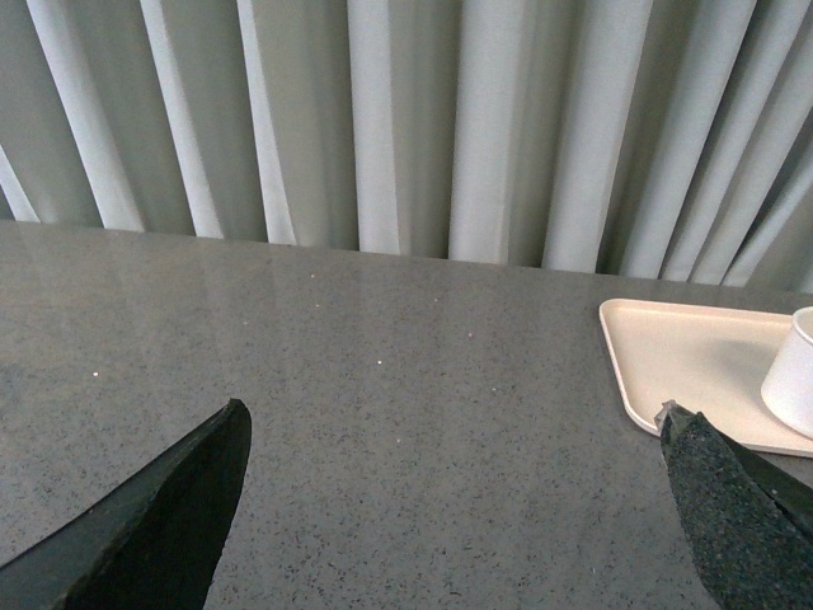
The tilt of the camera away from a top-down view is 59°.
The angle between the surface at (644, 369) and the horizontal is 0°.
